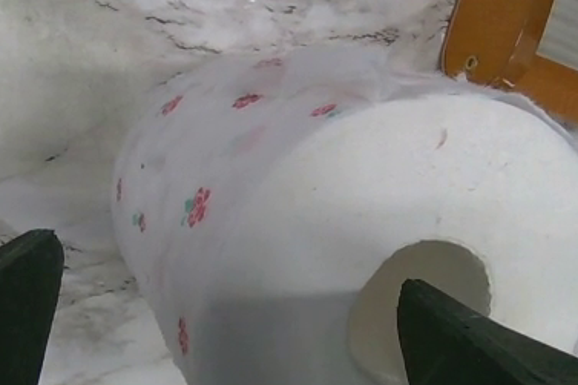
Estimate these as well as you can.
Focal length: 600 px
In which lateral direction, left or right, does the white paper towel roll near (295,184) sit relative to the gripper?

right

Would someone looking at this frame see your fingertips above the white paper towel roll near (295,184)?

no

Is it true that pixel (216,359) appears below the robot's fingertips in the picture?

yes

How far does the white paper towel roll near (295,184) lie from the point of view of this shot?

0.118 meters

